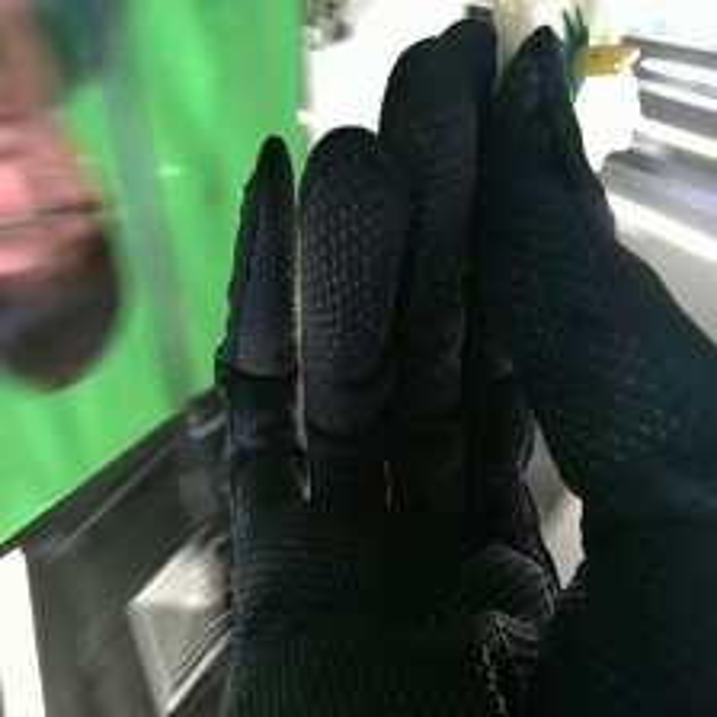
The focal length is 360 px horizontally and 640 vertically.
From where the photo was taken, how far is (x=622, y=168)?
1.089 meters

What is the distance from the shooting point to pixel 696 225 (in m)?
1.019

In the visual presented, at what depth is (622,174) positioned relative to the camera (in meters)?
1.089

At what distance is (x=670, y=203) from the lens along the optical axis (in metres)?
1.043
